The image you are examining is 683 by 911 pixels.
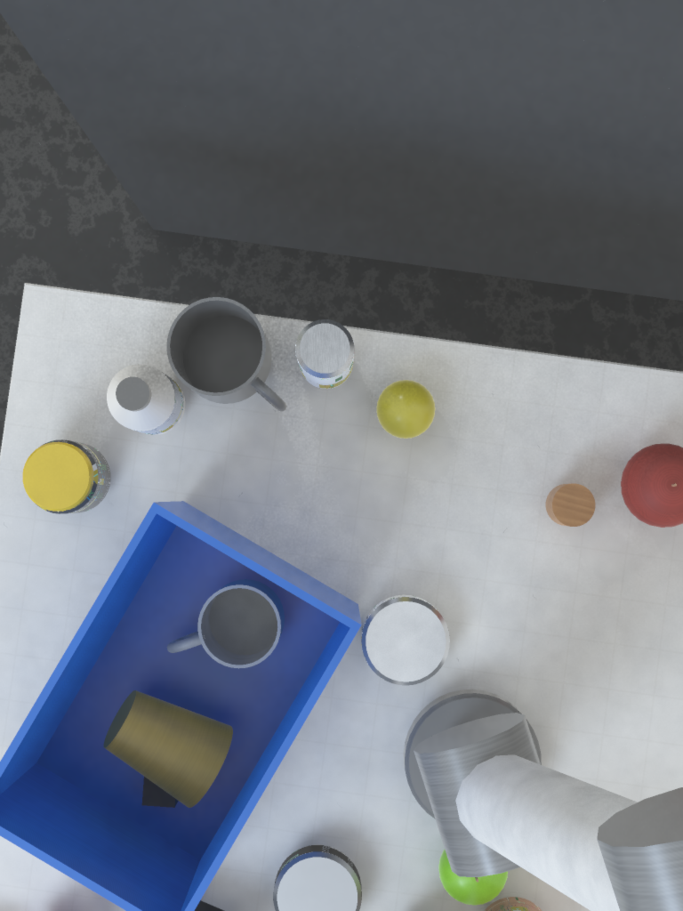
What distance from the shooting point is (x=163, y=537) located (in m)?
1.313

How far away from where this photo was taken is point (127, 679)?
136.6 centimetres

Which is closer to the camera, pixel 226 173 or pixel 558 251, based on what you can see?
pixel 226 173

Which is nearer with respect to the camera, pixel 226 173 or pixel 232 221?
pixel 226 173

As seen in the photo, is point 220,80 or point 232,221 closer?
point 220,80

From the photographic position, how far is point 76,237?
2.195m

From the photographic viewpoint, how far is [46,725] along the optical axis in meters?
1.262

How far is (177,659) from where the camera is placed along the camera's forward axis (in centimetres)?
136.6

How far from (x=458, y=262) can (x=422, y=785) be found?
1005 millimetres

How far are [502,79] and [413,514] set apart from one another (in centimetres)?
42.5

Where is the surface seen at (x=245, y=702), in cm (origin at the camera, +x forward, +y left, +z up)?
(136.5, 9.5, -24.2)

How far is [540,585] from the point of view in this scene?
1.372m

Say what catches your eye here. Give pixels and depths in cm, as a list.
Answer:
- cylinder (570, 504): 133.1 cm
- jar (66, 477): 127.7 cm

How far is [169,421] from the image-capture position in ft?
4.299

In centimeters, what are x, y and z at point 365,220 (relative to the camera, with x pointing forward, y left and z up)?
(189.4, -3.3, 32.0)

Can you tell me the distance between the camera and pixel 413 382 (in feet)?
4.392

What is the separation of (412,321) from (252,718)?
970 mm

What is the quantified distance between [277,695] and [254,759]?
0.218 ft
